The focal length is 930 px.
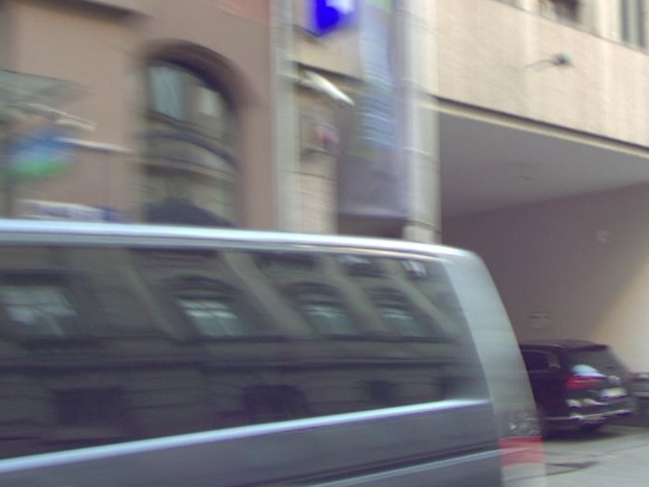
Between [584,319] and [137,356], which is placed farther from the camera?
[584,319]

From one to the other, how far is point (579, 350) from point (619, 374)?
2.28 feet

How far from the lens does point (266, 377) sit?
9.74 feet

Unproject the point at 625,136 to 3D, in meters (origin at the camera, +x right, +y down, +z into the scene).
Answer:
(4.20, -1.42, 13.00)

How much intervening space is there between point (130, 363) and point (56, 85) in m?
5.25

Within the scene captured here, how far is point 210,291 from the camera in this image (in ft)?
9.54

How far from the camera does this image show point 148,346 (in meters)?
2.78

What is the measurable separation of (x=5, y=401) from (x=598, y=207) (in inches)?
589

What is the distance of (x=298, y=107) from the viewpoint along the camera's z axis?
9467mm

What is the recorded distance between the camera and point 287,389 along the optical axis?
297cm

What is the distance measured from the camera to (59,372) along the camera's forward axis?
101 inches

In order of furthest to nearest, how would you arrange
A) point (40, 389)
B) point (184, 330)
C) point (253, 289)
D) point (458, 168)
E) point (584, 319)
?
point (584, 319)
point (458, 168)
point (253, 289)
point (184, 330)
point (40, 389)

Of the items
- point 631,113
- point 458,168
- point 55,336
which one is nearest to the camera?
point 55,336

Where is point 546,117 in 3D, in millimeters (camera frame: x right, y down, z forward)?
(2804, -1524, 11798)

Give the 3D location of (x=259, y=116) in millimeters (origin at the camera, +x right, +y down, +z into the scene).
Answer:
(-632, -1168, 9039)

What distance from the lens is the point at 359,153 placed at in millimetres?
6581

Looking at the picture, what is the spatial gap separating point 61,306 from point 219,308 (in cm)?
51

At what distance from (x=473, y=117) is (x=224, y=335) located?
8.72 metres

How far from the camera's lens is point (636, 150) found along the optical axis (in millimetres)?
13282

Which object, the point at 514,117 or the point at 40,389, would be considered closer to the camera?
the point at 40,389

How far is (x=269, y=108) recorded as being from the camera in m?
9.10

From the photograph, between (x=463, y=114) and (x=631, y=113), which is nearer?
(x=463, y=114)

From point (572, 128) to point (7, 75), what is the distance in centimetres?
789
